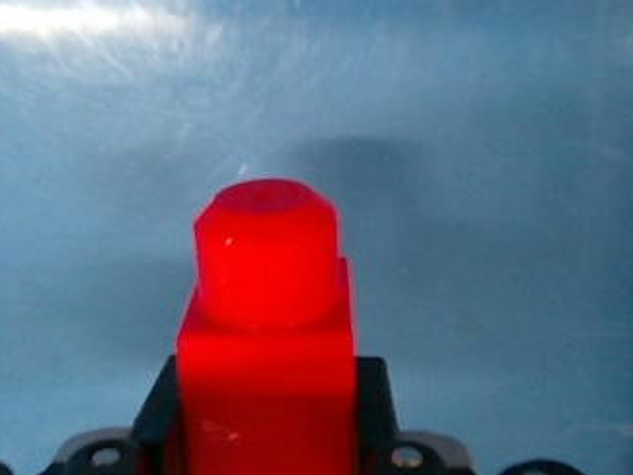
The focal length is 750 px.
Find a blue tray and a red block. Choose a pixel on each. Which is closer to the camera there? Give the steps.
Blue tray: pixel (587, 85), depth ≈ 17.9 cm
Red block: pixel (265, 340), depth ≈ 13.2 cm
Comparison: 13.2 < 17.9
Closer: red block
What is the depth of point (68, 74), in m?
0.180
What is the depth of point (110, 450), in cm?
11.9
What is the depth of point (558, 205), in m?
0.187
